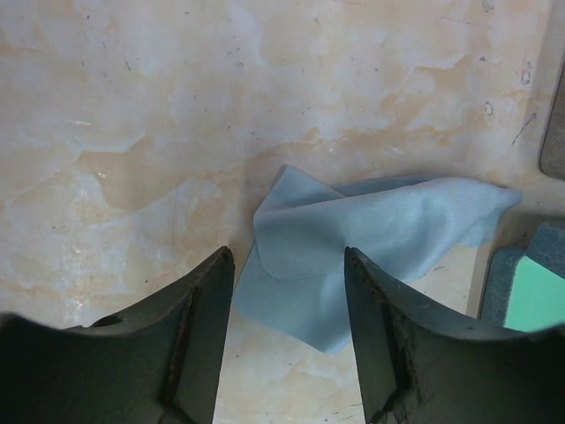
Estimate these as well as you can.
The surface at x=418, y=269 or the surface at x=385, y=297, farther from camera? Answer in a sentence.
The surface at x=418, y=269, it's more distant.

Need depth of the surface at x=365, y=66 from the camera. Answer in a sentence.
It's about 15.2 centimetres away.

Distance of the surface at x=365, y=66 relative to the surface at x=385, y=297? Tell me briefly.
Close to 10.6 centimetres.

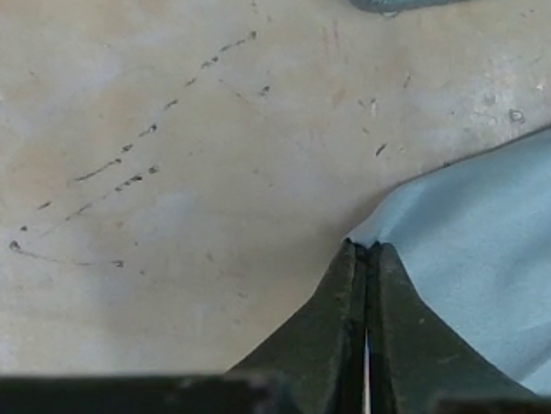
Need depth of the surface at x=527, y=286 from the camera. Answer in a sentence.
It's about 15.3 centimetres away.

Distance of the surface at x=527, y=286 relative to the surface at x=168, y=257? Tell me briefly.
Close to 8.2 centimetres.

